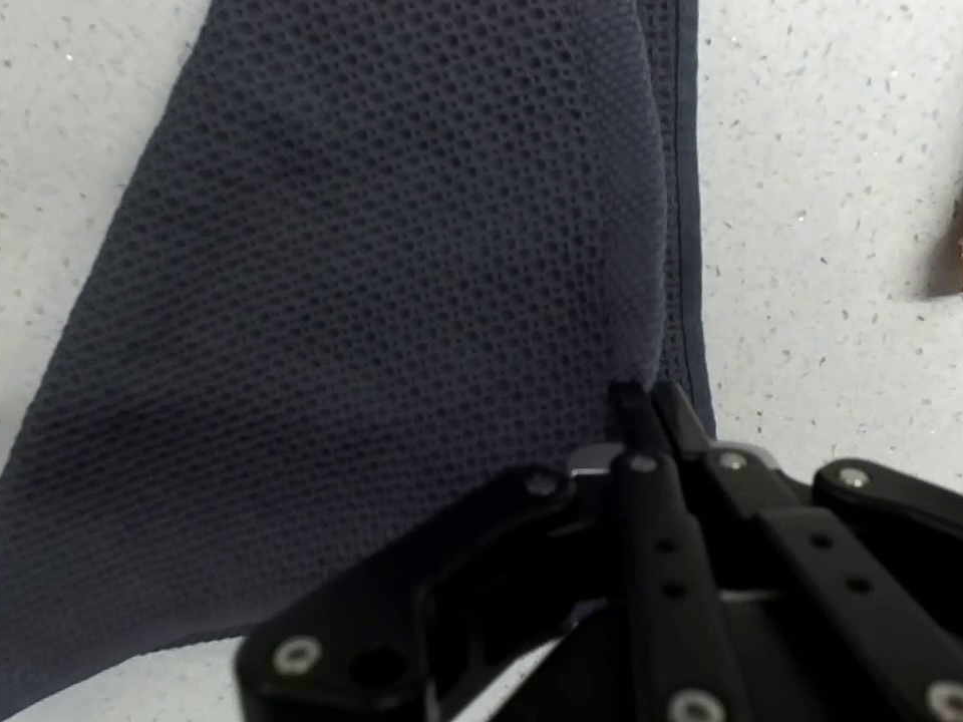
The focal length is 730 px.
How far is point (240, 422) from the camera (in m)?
0.235
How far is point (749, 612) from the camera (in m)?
0.093
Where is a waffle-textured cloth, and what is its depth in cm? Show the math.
Location: (397, 262)
Edge pixels: (51, 361), (701, 361)
Span in pixels = 701 - 51 = 650 px
Actual span ≈ 21.0 cm
Depth = focal length × actual span / span in pixels = 730 × 21.0 / 650 = 23.6 cm
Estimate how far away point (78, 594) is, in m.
0.245
